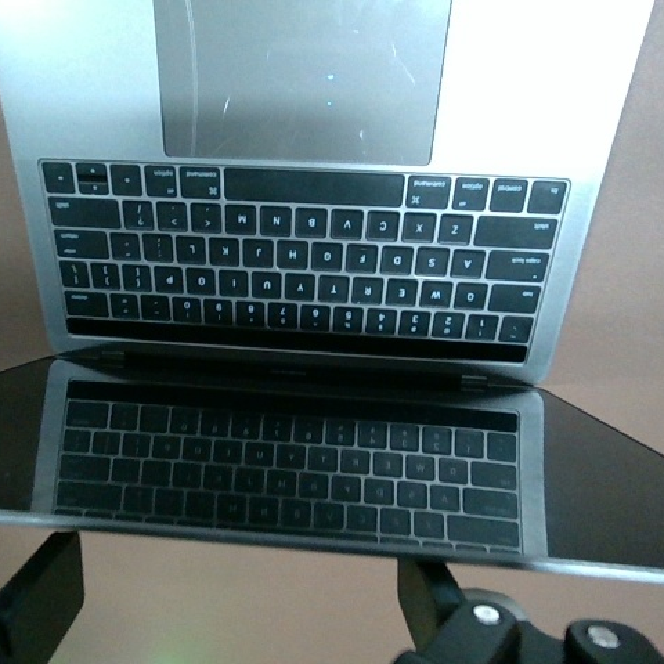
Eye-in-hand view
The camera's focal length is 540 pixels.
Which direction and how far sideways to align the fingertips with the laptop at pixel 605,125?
right by 16.4 cm

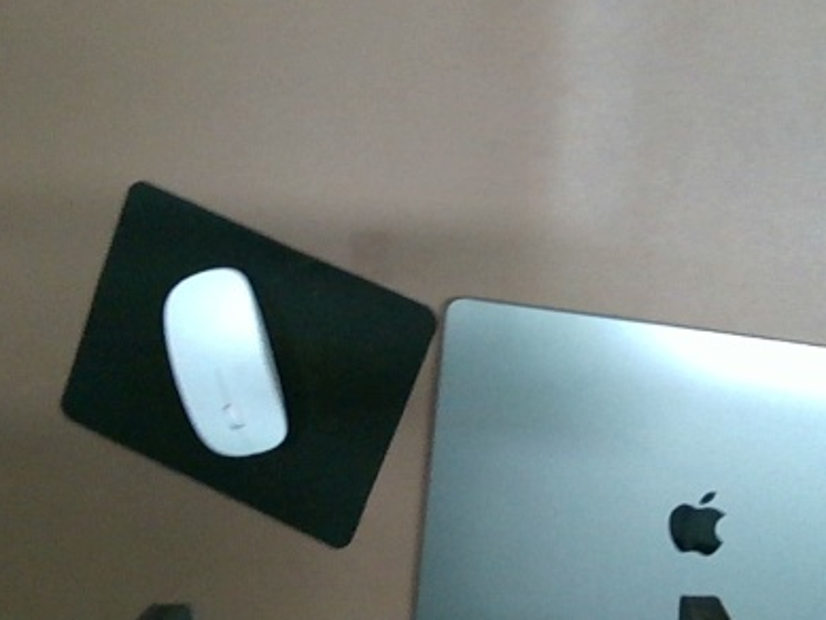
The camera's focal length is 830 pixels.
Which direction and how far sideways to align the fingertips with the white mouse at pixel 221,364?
left by 14.6 cm

